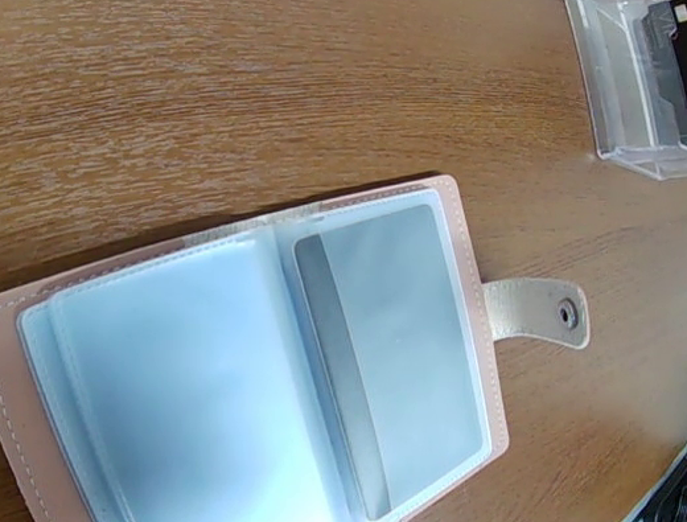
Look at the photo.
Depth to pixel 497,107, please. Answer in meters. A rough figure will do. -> 0.21 m
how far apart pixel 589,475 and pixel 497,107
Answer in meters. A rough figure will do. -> 0.18 m
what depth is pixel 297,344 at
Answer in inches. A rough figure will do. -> 6 in
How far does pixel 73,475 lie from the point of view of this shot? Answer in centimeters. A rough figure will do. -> 11 cm
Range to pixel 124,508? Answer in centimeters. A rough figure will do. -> 11 cm
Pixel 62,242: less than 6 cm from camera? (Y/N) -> N
